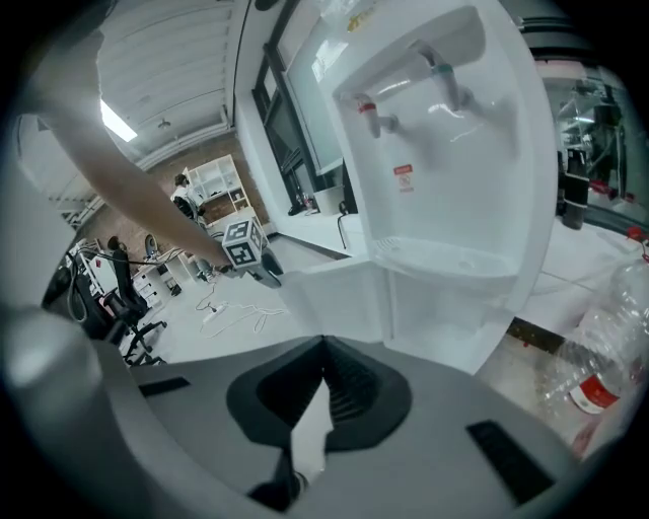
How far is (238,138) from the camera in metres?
2.299

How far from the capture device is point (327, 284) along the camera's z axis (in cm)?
42.1

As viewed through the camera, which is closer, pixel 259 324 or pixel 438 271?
pixel 438 271

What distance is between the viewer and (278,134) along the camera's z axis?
1.730 metres

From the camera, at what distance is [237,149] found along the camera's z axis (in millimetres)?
2408

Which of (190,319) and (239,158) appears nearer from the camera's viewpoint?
(190,319)

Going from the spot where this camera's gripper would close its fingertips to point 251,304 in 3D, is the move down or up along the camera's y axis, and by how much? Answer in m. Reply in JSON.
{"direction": "down", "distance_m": 0.272}

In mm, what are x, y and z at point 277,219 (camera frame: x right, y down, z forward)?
(-920, -763, 2649)

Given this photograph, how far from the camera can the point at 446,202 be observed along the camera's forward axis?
171mm

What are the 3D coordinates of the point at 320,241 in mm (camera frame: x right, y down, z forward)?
(-67, -186, 1431)

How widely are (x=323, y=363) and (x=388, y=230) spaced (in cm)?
26.0

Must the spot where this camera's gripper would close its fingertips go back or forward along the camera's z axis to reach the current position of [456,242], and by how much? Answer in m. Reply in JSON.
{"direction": "forward", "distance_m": 0.076}

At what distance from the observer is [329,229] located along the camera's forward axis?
1.189m

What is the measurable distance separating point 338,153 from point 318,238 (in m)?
0.795

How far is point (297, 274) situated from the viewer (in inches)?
16.82

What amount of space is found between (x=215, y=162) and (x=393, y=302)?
11.648 feet

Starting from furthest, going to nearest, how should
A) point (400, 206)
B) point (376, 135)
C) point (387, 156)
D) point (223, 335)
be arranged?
point (223, 335) > point (400, 206) > point (387, 156) > point (376, 135)

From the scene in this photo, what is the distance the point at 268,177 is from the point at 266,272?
7.626 feet

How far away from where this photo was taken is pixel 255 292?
1.221m

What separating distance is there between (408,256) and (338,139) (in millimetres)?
242

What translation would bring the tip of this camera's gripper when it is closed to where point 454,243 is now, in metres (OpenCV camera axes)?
(0.192, -0.079, 0.079)

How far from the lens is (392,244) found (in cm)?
26.3

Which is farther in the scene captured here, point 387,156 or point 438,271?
point 387,156

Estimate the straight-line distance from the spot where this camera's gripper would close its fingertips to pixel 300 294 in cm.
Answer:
34.8

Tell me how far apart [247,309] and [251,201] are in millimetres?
2598

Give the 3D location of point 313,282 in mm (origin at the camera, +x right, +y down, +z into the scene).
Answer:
(-40, 58, 422)

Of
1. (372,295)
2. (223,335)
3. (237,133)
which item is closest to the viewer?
(372,295)
